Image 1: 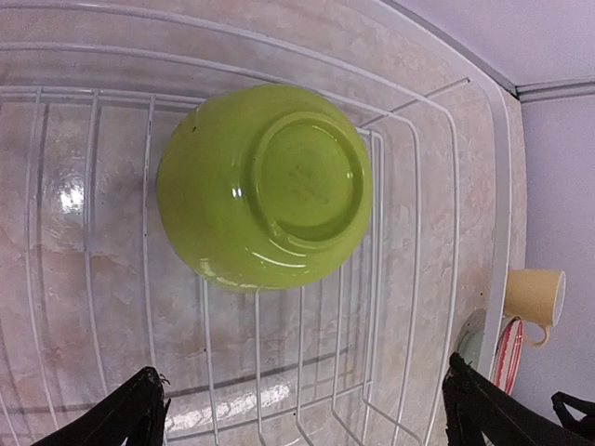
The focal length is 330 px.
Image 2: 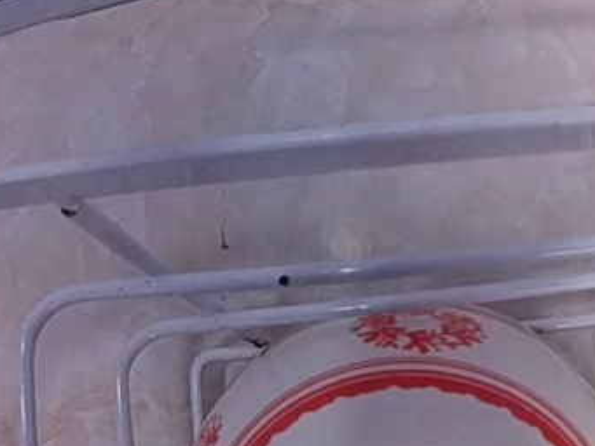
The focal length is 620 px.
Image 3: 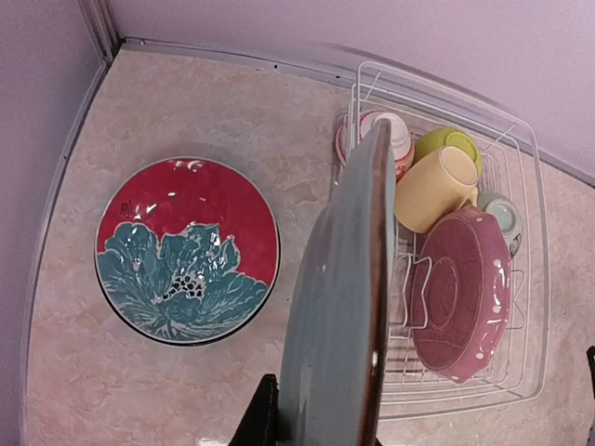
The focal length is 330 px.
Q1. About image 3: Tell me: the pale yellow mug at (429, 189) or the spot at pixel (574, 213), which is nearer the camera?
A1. the pale yellow mug at (429, 189)

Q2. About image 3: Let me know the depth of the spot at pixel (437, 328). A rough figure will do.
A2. ~316mm

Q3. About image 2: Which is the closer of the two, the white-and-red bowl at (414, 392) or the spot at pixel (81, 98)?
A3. the white-and-red bowl at (414, 392)

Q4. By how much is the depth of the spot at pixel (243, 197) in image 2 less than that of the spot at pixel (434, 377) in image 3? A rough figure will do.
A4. 221mm

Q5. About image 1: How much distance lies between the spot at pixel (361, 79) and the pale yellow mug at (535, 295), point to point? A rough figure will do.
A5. ~366mm

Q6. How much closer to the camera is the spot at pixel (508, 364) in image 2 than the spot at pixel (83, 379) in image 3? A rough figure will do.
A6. 224mm

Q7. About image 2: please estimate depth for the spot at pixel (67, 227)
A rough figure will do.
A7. ~197mm

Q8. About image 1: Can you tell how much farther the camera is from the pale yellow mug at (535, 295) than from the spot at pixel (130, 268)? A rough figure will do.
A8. ~200mm

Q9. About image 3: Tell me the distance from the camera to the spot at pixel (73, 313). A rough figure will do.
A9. ~335mm

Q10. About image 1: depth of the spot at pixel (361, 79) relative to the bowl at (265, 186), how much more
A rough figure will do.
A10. ~126mm

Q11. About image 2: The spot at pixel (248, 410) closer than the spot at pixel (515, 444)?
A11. no

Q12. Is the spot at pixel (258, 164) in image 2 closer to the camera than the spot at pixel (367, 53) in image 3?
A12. yes

